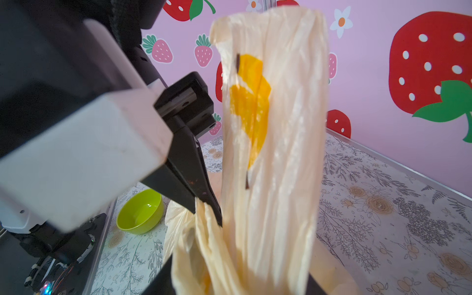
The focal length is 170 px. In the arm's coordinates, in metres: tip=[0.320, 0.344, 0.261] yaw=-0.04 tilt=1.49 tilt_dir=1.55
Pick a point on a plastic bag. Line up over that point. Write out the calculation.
Plastic bag: pixel (253, 256)
Spot straight below the gripper: (231, 237)
Error right in the picture ≈ 0.013 m
Error up in the picture ≈ -0.020 m
Picture right, in the arm's axes = (cos(yaw), sin(yaw)) = (cos(-0.04), sin(-0.04)) = (0.999, -0.040)
Picture up, in the arm's axes = (-sin(yaw), cos(yaw)) = (0.040, 0.999)
Move = error right × picture right + error up × picture up = 0.013 × (0.999, -0.040) + (-0.020) × (0.040, 0.999) = (0.012, -0.021) m
Goal = tip + move = (0.320, 0.344) + (0.012, -0.021) = (0.332, 0.323) m
Distance to move = √(0.012² + (-0.021)²) = 0.024 m
Lined up before moving (within 0.02 m)? 0.024 ≥ 0.02, so no
